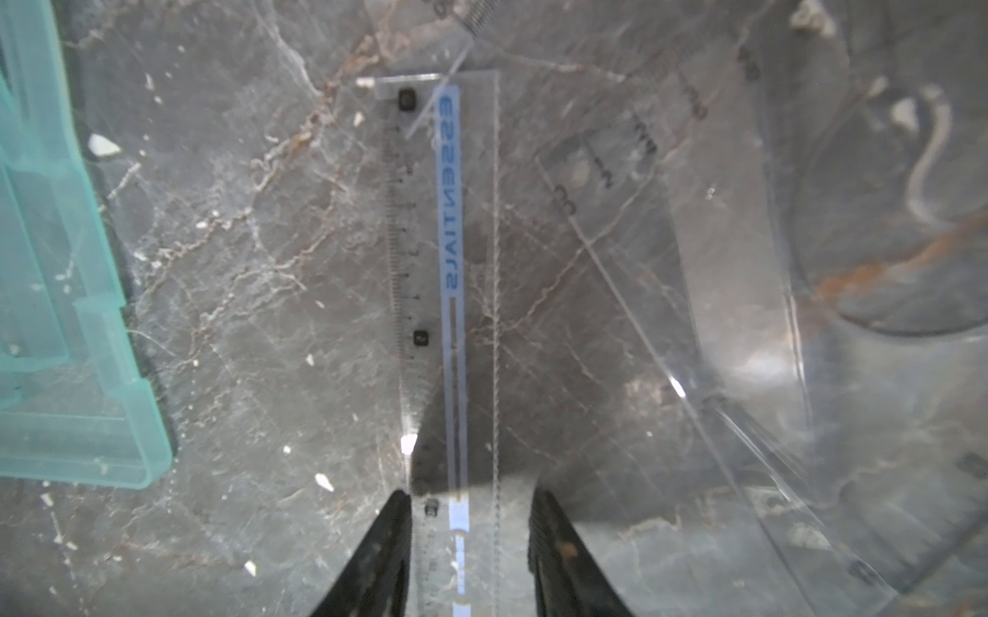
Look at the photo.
In the pointing direction, the distance still to close between the jaws and the ruler at pixel (437, 165) is 2.1 cm.
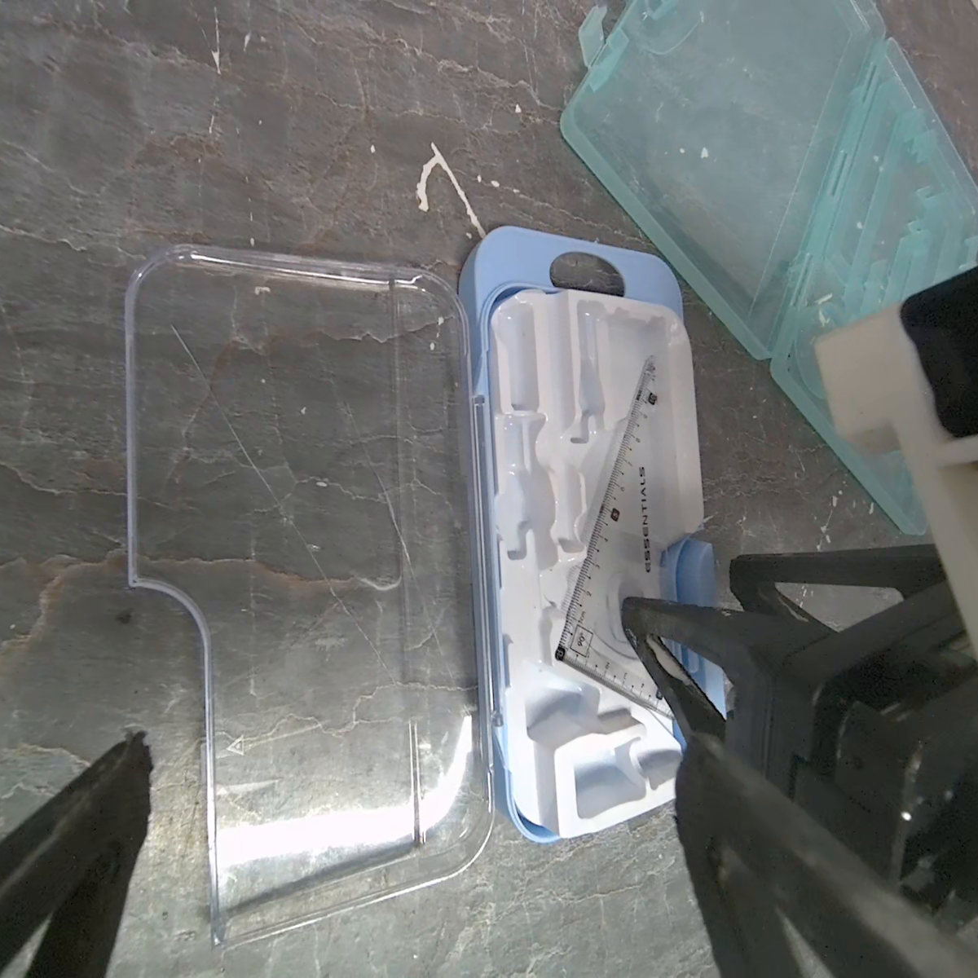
In the pointing direction, the distance still to close between the jaws and the ruler is 8.5 cm.
